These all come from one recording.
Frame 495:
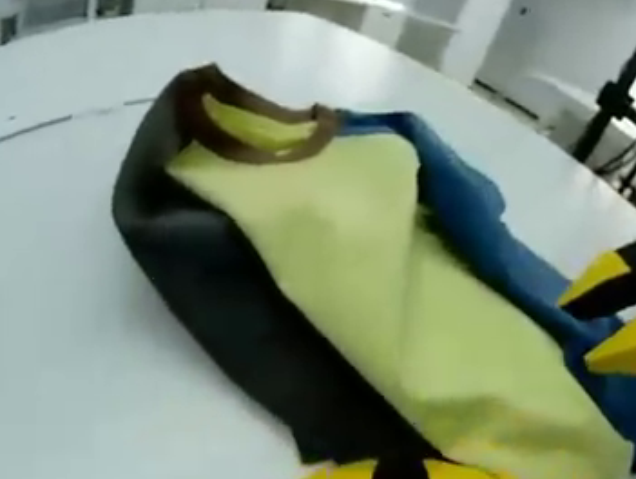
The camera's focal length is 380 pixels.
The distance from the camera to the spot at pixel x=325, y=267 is 146 millimetres.
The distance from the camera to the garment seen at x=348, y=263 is 147 millimetres.
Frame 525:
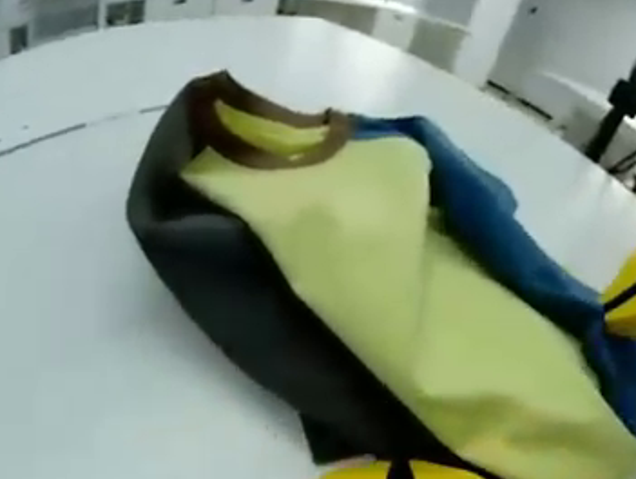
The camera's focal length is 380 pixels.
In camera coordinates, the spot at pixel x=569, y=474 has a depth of 89 millimetres.
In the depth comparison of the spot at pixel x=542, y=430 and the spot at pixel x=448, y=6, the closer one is the spot at pixel x=542, y=430.
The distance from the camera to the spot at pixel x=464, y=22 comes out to 3358 millimetres.
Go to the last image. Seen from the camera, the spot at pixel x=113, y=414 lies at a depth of 119 millimetres.
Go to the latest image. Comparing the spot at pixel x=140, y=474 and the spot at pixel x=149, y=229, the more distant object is the spot at pixel x=149, y=229.
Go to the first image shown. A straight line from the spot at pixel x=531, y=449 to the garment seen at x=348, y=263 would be 95 millimetres long.
